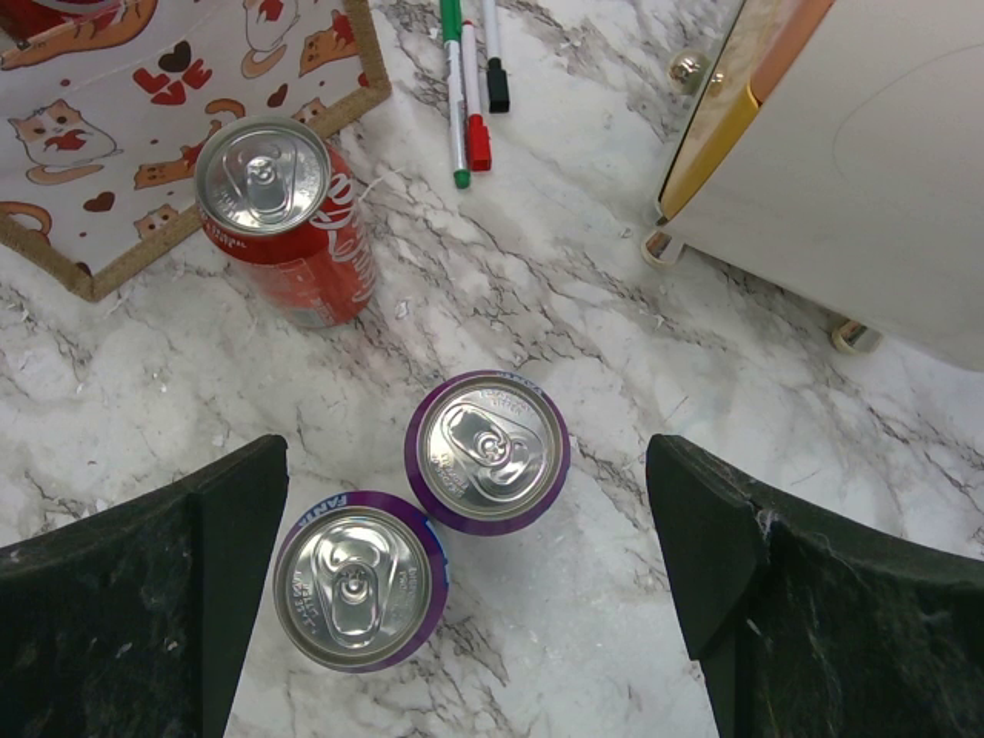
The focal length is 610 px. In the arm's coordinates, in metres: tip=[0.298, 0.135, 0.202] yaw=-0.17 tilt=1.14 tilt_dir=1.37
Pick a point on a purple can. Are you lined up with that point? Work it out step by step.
Purple can: pixel (486, 449)
Going straight down, the gripper lands at: (460, 473)
Gap right in the image ~ 0.010 m
Gap up in the image ~ 0.009 m
Image right, in the arm's axes = (cos(yaw), sin(yaw)) = (cos(-0.17), sin(-0.17)) = (0.986, -0.169)
Image up, in the arm's axes = (-sin(yaw), cos(yaw)) = (0.169, 0.986)
Move = gap right * image right + gap up * image up = 0.010 * (0.986, -0.169) + 0.009 * (0.169, 0.986) = (0.011, 0.007) m
New position = tip + move = (0.298, 0.135) + (0.011, 0.007) = (0.309, 0.142) m
Distance to move = sqrt(0.011**2 + 0.007**2) = 0.013 m
Lined up (within 0.02 m)? 0.013 < 0.02, so yes
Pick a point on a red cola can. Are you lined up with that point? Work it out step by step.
Red cola can: pixel (274, 191)
Going straight down, the gripper lands at: (460, 473)
Gap right in the image ~ -0.075 m
Gap up in the image ~ 0.111 m
Image right, in the arm's axes = (cos(yaw), sin(yaw)) = (cos(-0.17), sin(-0.17)) = (0.986, -0.169)
Image up, in the arm's axes = (-sin(yaw), cos(yaw)) = (0.169, 0.986)
Move = gap right * image right + gap up * image up = -0.075 * (0.986, -0.169) + 0.111 * (0.169, 0.986) = (-0.055, 0.122) m
New position = tip + move = (0.298, 0.135) + (-0.055, 0.122) = (0.243, 0.257) m
Distance to move = sqrt((-0.055)**2 + 0.122**2) = 0.134 m
Lined up (within 0.02 m)? 0.134 >= 0.02, so no
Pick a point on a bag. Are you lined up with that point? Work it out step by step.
Bag: pixel (114, 99)
Going straight down, the gripper lands at: (460, 473)
Gap right in the image ~ -0.146 m
Gap up in the image ~ 0.155 m
Image right, in the arm's axes = (cos(yaw), sin(yaw)) = (cos(-0.17), sin(-0.17)) = (0.986, -0.169)
Image up, in the arm's axes = (-sin(yaw), cos(yaw)) = (0.169, 0.986)
Move = gap right * image right + gap up * image up = -0.146 * (0.986, -0.169) + 0.155 * (0.169, 0.986) = (-0.118, 0.178) m
New position = tip + move = (0.298, 0.135) + (-0.118, 0.178) = (0.180, 0.313) m
Distance to move = sqrt((-0.118)**2 + 0.178**2) = 0.214 m
Lined up (within 0.02 m)? 0.214 >= 0.02, so no
